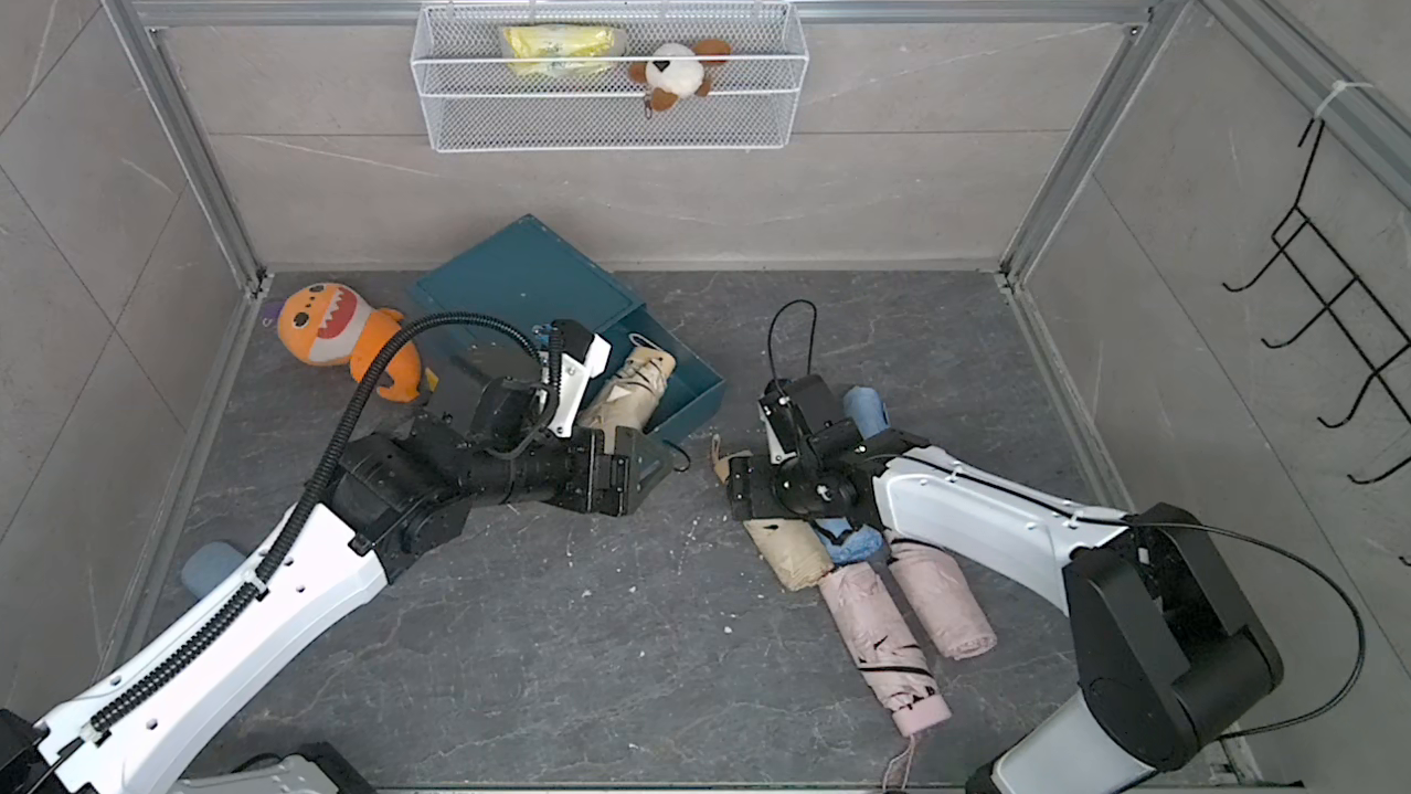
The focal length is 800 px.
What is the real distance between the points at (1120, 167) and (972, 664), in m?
0.69
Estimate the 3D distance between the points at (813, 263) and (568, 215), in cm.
39.1
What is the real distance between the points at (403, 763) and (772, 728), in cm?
37.3
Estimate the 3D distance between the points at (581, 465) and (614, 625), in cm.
35.4
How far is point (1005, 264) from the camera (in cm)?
126.8
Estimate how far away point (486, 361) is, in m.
0.53
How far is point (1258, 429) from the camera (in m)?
0.84
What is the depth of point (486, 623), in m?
0.89
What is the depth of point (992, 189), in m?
1.16
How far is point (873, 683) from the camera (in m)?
0.82
